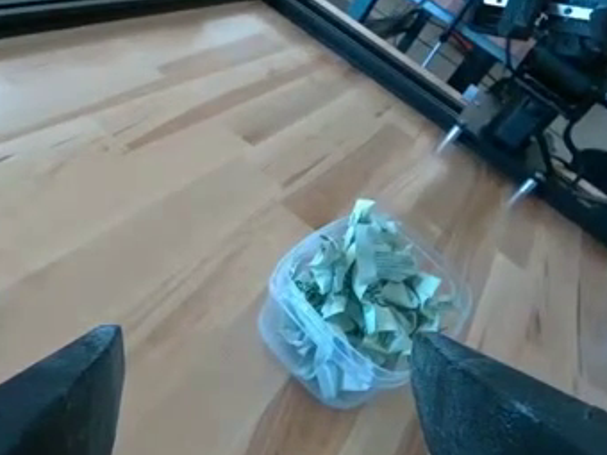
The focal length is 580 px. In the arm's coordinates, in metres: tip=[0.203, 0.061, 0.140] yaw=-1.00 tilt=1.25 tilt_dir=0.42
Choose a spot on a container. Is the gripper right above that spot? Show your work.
Container: pixel (288, 311)
Where the gripper would land: below the picture
Error right in the picture ~ 0.073 m
Error up in the picture ~ 0.141 m
Picture right, in the arm's axes = (cos(yaw), sin(yaw)) = (cos(-1.00), sin(-1.00)) = (0.540, -0.841)
Picture up, in the arm's axes = (-sin(yaw), cos(yaw)) = (0.841, 0.540)
Move = error right * picture right + error up * picture up = 0.073 * (0.540, -0.841) + 0.141 * (0.841, 0.540) = (0.158, 0.015) m
New position = tip + move = (0.203, 0.061) + (0.158, 0.015) = (0.361, 0.076) m
Distance to move = sqrt(0.158**2 + 0.015**2) = 0.159 m
Lined up (within 0.02 m)? 0.159 >= 0.02, so no
